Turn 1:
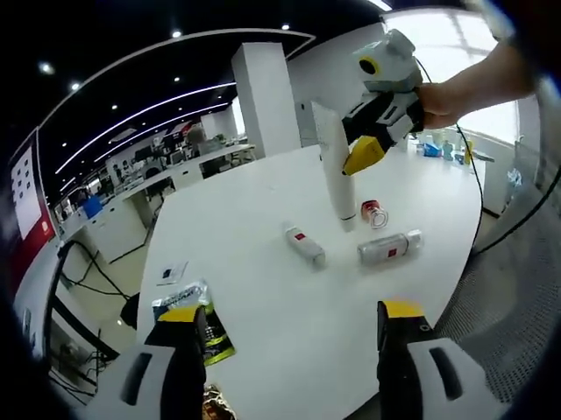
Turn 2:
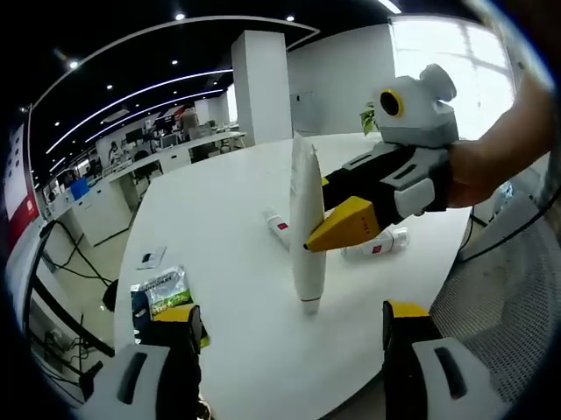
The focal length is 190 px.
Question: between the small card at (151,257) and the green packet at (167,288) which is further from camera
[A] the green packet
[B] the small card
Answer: B

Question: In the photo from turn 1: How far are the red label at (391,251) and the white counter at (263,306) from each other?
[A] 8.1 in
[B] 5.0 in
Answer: A

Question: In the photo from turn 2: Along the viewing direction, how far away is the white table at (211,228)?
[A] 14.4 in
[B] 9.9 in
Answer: A

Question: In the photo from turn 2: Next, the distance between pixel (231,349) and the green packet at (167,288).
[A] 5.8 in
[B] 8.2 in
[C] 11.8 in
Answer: A

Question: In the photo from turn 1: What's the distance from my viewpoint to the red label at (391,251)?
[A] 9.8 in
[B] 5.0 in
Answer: A

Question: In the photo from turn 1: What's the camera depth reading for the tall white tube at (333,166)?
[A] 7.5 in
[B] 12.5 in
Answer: A

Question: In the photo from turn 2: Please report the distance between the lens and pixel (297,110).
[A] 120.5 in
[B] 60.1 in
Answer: A

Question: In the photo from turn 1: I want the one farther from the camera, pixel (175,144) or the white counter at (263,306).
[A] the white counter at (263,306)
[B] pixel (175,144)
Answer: B

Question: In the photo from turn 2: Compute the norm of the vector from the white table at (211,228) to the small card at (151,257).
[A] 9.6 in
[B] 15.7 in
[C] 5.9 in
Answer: C

